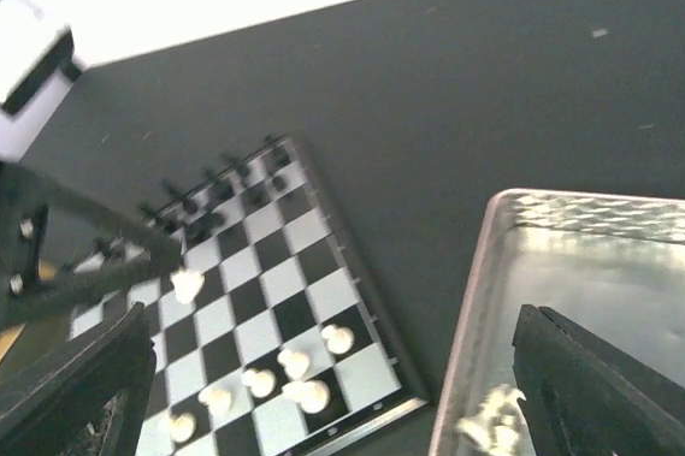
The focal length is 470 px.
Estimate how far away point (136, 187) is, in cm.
55.0
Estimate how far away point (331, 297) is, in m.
0.337
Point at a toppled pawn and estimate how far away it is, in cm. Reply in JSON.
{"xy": [260, 380], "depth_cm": 31.3}
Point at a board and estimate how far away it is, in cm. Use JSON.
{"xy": [284, 274], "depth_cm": 36.6}
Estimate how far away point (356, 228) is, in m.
0.384
